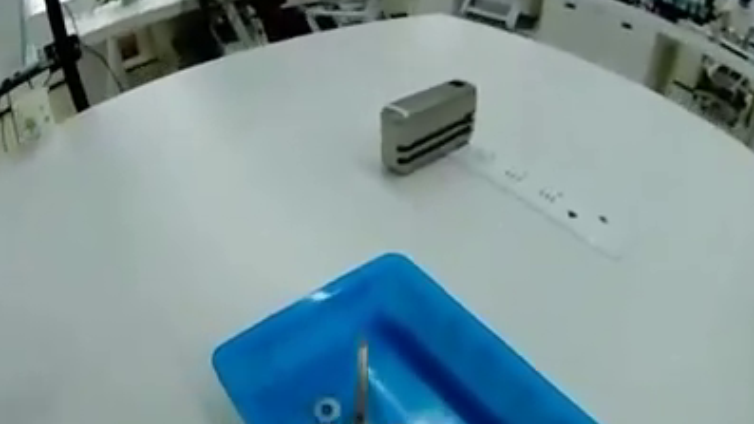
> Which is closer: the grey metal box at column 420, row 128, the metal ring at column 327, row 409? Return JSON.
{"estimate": "metal ring"}
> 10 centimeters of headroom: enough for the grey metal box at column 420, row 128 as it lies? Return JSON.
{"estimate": true}
